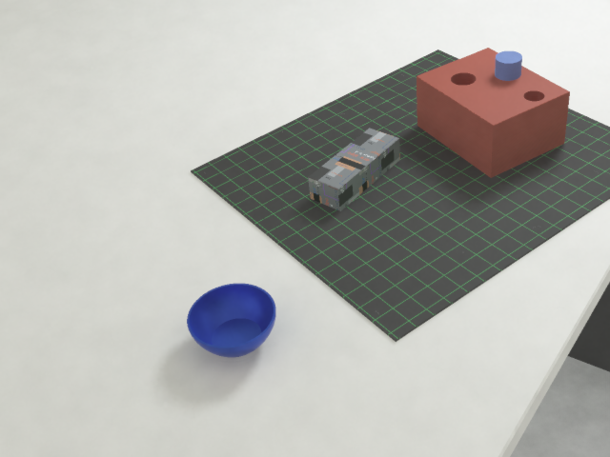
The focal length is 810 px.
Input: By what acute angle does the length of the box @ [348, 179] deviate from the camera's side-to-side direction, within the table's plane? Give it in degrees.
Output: 50 deg
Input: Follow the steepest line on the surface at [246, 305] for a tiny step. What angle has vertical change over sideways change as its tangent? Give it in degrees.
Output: 57 deg
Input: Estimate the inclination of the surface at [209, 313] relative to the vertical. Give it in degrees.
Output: 31 deg
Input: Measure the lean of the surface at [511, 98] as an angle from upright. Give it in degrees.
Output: 90 deg
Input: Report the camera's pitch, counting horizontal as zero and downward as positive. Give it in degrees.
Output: 39 deg
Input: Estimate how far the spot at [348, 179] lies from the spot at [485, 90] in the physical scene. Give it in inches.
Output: 7.7 in
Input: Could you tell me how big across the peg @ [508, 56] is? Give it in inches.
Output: 1.2 in
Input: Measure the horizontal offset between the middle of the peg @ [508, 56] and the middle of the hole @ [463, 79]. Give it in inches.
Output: 2.1 in
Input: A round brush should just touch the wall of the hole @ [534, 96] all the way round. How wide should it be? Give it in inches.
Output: 0.9 in
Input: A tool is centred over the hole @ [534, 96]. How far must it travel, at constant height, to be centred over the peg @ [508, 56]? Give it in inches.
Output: 2.3 in
